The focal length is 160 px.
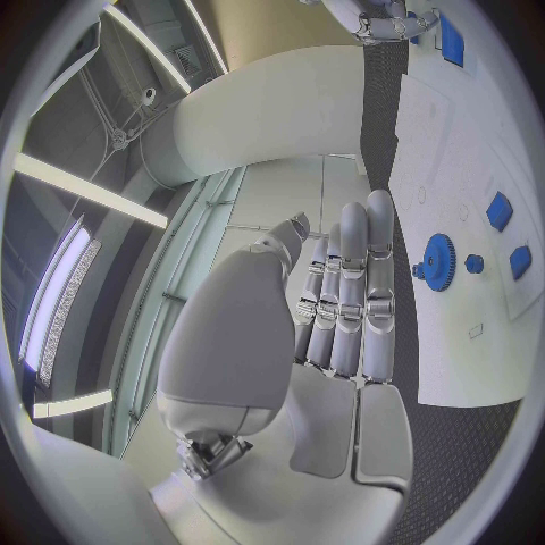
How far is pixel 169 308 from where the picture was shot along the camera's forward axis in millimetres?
1434

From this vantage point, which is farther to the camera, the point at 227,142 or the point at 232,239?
the point at 232,239

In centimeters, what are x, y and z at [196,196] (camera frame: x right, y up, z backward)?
(-96.3, 76.4, -168.8)

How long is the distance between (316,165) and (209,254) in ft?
4.75

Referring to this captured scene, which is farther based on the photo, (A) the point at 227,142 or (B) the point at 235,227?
(B) the point at 235,227

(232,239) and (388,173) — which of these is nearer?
(388,173)

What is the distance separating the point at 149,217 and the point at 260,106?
47.65 inches

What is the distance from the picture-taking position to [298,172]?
1613 millimetres

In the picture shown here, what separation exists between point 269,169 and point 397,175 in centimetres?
173.3

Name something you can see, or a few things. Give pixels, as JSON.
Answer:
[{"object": "gear", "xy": [436, 251]}]

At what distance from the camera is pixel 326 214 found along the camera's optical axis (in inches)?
52.87

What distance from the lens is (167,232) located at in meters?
1.35

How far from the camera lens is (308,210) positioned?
4.518 feet

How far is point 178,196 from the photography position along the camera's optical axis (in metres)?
1.49

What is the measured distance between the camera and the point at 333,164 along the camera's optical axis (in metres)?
1.56

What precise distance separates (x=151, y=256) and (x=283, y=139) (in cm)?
146.7

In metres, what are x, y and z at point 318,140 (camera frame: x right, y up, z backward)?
(0.321, 0.793, -0.960)

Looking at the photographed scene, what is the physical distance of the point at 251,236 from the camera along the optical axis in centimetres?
142.0
